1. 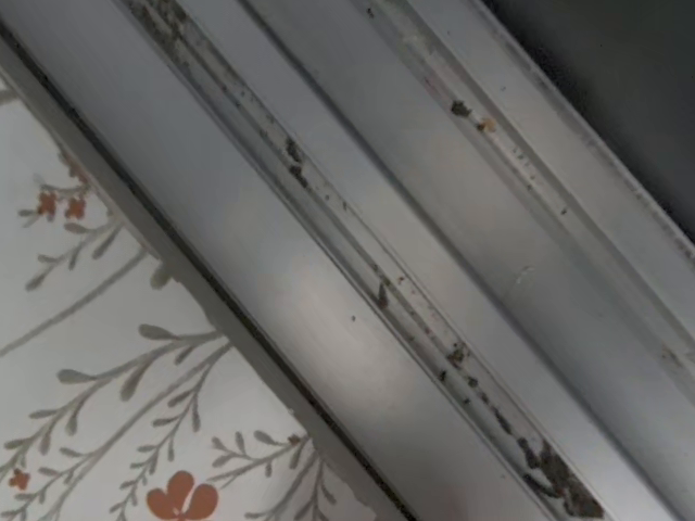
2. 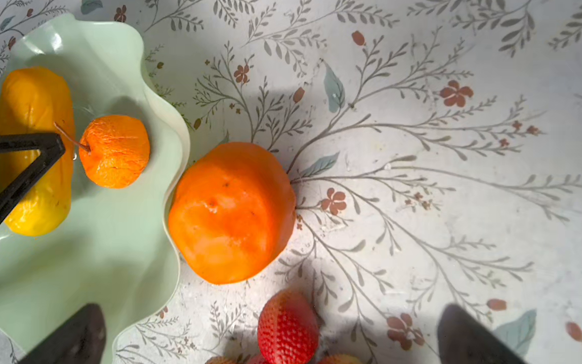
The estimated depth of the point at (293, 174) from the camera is 22.7 centimetres.
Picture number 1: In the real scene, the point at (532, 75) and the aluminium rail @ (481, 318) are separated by 5.4 centimetres, point to point.
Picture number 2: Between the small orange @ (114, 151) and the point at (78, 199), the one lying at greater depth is the point at (78, 199).
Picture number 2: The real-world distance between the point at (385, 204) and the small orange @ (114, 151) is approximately 18.7 centimetres.
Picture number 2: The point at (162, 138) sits 26.1 centimetres from the camera.
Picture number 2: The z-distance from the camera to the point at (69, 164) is 24.9 centimetres.
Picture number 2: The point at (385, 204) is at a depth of 20.6 centimetres.
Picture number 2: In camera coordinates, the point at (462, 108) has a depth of 18.6 centimetres.
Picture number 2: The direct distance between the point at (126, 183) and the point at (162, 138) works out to 4.1 centimetres.
